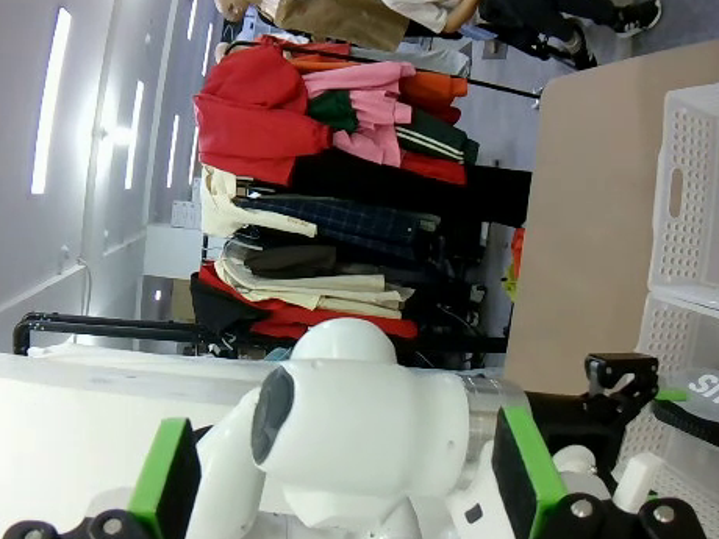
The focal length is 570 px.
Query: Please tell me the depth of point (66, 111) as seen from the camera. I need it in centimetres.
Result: 305.0 centimetres
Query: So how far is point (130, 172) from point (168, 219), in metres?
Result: 1.181 metres
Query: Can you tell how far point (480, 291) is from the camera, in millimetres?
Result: 3176 millimetres
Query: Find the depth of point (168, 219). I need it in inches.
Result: 230.5 inches
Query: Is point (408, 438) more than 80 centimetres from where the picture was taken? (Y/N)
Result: N
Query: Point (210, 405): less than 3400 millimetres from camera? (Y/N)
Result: Y
